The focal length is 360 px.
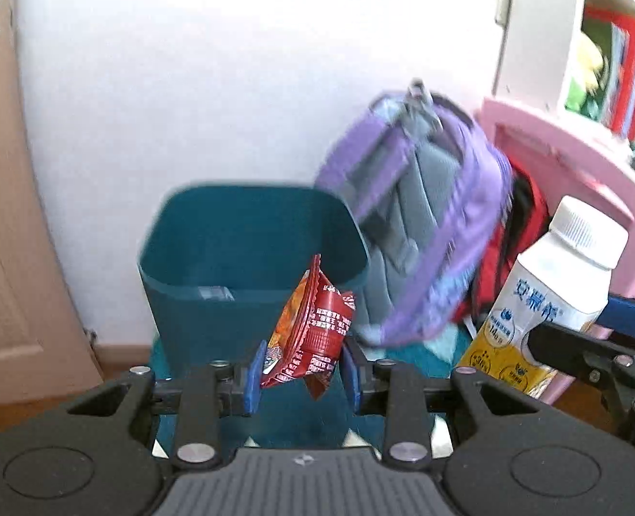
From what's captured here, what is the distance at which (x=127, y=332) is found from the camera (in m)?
0.892

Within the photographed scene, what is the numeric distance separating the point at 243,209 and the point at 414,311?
30.2cm

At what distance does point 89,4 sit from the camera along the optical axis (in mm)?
431

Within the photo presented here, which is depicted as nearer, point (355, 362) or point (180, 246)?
point (355, 362)

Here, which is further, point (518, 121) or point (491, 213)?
point (518, 121)

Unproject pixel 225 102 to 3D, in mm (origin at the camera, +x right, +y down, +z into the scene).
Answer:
(-170, -292, 620)

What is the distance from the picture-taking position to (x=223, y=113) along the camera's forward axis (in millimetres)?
632

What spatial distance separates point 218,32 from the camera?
53.8 cm

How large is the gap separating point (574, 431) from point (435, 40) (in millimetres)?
765

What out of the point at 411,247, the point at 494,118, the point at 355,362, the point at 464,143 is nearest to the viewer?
the point at 355,362

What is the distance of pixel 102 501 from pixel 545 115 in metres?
0.763

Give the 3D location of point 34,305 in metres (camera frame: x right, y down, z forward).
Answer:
(-0.643, 0.108, 0.636)

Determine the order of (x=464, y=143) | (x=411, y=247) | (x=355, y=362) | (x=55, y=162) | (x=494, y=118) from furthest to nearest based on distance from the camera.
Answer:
(x=494, y=118)
(x=55, y=162)
(x=411, y=247)
(x=464, y=143)
(x=355, y=362)

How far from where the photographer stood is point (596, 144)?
44.6 cm

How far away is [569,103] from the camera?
0.552 meters

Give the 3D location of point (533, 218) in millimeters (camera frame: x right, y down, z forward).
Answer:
(391, -71, 570)

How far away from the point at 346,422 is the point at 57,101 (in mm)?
773

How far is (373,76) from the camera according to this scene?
2.131 feet

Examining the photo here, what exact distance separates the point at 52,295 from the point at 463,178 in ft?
2.738

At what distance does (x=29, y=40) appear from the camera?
1.386 feet

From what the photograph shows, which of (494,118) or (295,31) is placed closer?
(295,31)

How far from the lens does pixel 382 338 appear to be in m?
0.554

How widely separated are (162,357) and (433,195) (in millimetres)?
495
